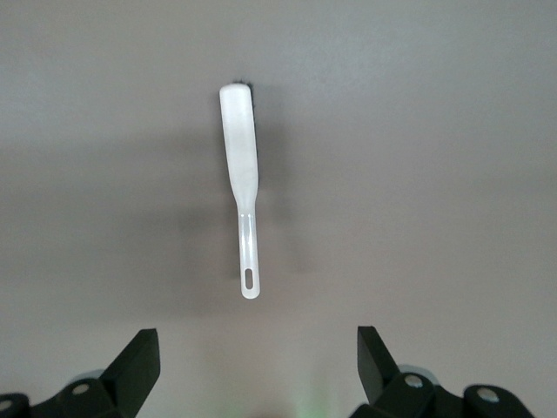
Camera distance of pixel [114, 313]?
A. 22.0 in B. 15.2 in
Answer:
A
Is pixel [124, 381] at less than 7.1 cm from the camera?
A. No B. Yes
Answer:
A
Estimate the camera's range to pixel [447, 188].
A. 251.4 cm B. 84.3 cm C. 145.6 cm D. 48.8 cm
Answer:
D
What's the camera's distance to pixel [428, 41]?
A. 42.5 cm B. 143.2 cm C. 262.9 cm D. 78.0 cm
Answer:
A
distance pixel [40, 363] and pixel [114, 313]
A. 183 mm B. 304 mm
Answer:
A
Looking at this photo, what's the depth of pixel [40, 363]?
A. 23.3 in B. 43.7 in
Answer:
A
